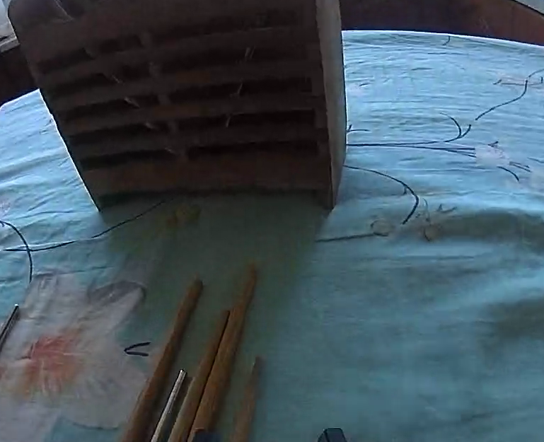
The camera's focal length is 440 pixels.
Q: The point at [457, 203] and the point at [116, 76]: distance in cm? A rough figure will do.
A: Roughly 16 centimeters
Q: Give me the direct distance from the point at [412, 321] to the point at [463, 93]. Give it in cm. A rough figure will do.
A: Roughly 22 centimeters
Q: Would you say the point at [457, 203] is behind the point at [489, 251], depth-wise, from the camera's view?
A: Yes
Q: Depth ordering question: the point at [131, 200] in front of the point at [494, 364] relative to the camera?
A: No
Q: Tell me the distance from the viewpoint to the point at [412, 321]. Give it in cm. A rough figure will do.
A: Roughly 14 centimeters
